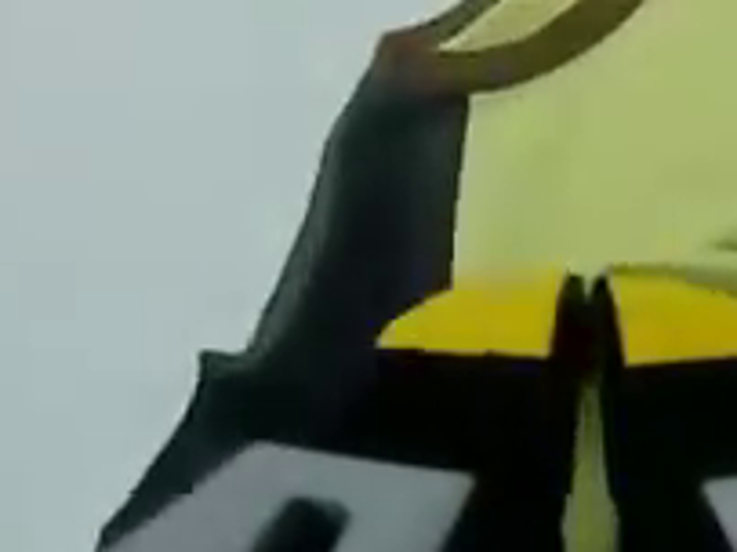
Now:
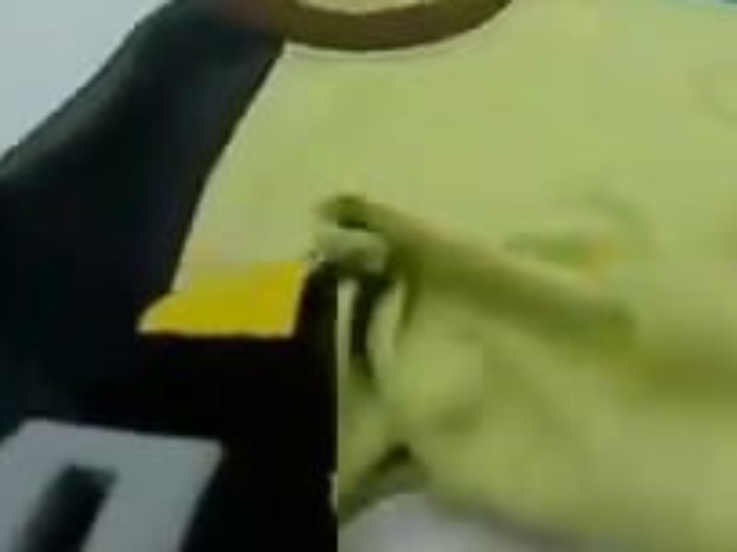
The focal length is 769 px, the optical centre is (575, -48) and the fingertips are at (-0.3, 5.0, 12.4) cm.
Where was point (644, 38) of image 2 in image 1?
out of view
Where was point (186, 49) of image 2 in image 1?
[380, 144]
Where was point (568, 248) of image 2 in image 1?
out of view
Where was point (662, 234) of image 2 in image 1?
out of view
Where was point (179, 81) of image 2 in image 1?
[387, 179]
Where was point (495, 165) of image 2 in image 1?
[715, 142]
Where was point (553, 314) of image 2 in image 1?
out of view
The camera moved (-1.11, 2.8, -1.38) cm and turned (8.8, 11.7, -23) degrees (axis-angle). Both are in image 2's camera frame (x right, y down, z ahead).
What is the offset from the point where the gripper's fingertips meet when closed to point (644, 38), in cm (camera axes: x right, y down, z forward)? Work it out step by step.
In image 1: out of view, so can't triangulate
Depth ≈ 30.4 cm
Right of the camera = (x - centre x) * depth / focal length = (644 - 575) * 30.4 / 769 = 2.7 cm
Down from the camera = (y - centre y) * depth / focal length = (38 - (-48)) * 30.4 / 769 = 3.4 cm
From the fingertips = (right, down, depth) - fingertips = (2.7, 3.4, 30.4) - (-0.3, 5.0, 12.4) = (3.0, -1.6, 18.0) cm
If I closed now, would that point be between the fingertips? no
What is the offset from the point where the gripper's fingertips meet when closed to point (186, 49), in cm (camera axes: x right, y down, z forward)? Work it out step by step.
In image 1: (380, 144)
Lens distortion: significant, but it mostly cancels in the depth
Corrected for the turn = (380, 144) rotated by (-8.8, -11.7, 23) degrees = (96, 156)
Parallax in y = 156 - 49 = 107 px
Pixels from centre = 156 - (-48) = 204 px
Depth = (focal length * move down - pixels from centre * move ahead) / parallax = (769 * 2.8 - 204 * (-1.38)) / 107 = (2153.2 - (-281.52)) / 107 = 2434.72 / 107 = 22.8 cm
Right of the camera ≈ -12.8 cm
Down from the camera ≈ 3.2 cm
From the fingertips = (right, down, depth) - fingertips = (-12.8, 3.2, 22.8) - (-0.3, 5.0, 12.4) = (-12.5, -1.8, 10.4) cm
If I closed now, would that point be between the fingertips? no
